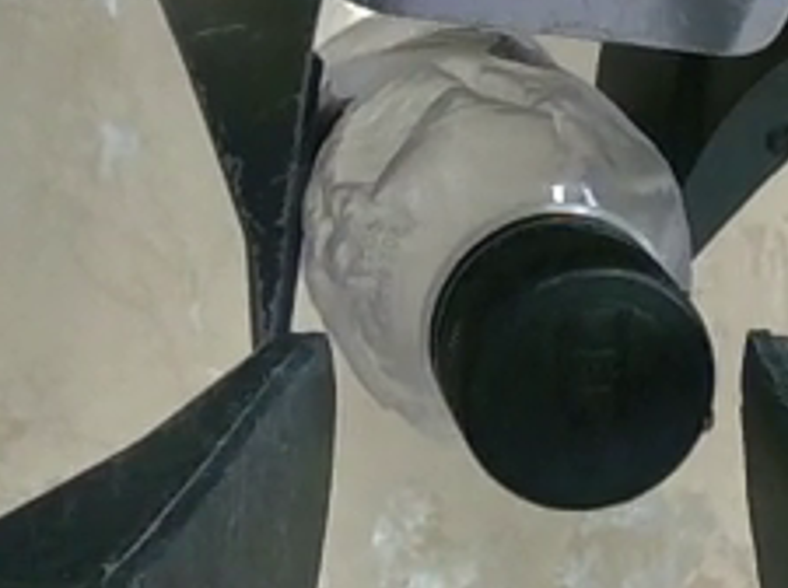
In camera-relative terms, what left/right, up/down and forward/back movement carries the bottle near 495,225 to the position of the black cap near 572,358? I need it in inches. Use signs: + is right and up and forward.
(+0.4, -0.6, -0.7)
Assess: is the black cap near 572,358 too wide for a finger spread of 2 inches? Yes or no?
No
